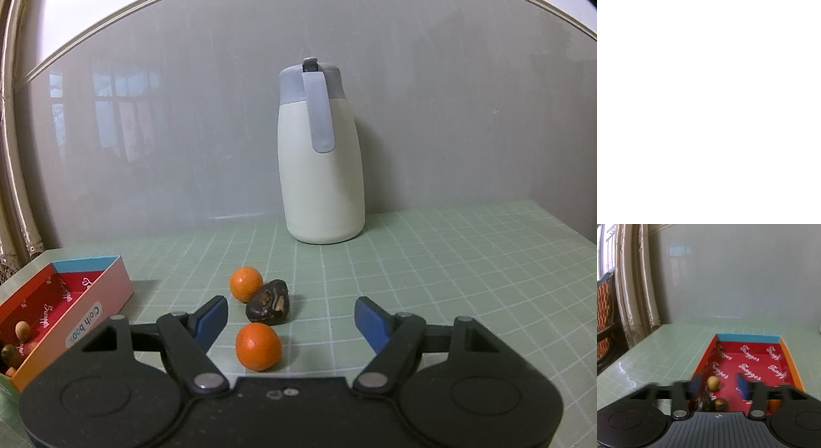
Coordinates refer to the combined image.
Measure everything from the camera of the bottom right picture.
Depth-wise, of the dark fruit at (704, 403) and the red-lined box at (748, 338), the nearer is the dark fruit.
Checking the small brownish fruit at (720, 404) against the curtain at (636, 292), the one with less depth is the small brownish fruit.
